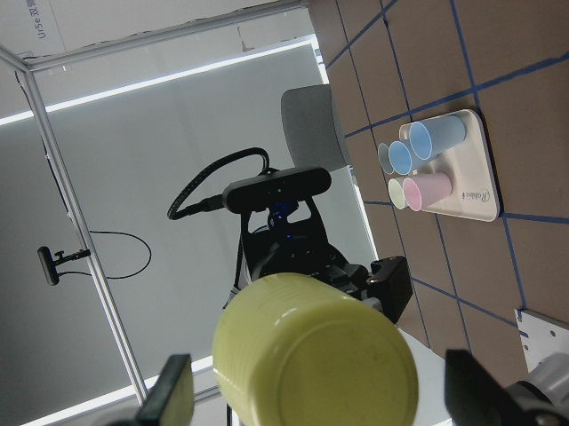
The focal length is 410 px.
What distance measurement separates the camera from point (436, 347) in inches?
48.86

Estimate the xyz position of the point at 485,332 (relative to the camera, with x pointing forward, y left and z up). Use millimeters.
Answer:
(954, -461, -276)

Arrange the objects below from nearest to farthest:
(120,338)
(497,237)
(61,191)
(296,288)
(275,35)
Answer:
(296,288) → (497,237) → (61,191) → (120,338) → (275,35)

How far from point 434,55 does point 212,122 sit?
1.62 meters

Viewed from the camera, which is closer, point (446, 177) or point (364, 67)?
point (446, 177)

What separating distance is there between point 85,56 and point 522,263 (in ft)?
4.28

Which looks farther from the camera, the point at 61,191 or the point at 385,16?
the point at 61,191

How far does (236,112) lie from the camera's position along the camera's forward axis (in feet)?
7.49

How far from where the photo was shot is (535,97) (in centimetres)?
61.7

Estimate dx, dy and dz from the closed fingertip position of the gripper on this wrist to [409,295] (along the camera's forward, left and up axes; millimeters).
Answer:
(112, -69, 3)

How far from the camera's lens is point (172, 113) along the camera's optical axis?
2.23 meters

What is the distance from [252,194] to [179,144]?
2.03 m

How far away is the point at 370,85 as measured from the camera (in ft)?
3.69

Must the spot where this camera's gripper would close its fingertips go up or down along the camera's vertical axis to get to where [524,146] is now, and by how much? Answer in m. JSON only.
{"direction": "up", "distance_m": 0.165}

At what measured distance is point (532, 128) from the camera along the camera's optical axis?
0.64 m

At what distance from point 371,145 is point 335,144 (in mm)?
718

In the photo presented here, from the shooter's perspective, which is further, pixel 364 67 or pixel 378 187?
pixel 378 187

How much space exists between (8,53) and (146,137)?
108.9 centimetres

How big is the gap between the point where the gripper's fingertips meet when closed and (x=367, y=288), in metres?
0.09

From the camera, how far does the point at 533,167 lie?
664 millimetres

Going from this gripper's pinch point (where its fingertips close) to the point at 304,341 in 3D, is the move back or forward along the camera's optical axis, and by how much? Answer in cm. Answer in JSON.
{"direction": "back", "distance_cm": 2.3}

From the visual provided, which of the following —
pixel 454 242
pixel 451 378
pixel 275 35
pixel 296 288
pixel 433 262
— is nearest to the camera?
pixel 451 378

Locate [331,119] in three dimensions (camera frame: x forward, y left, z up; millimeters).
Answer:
(1910, -207, 434)

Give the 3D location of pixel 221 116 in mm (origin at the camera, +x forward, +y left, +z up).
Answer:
(2275, 355, 531)

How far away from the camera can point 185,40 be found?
4.567 feet

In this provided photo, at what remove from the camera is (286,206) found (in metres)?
0.34

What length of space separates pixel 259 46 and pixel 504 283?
1.80 meters
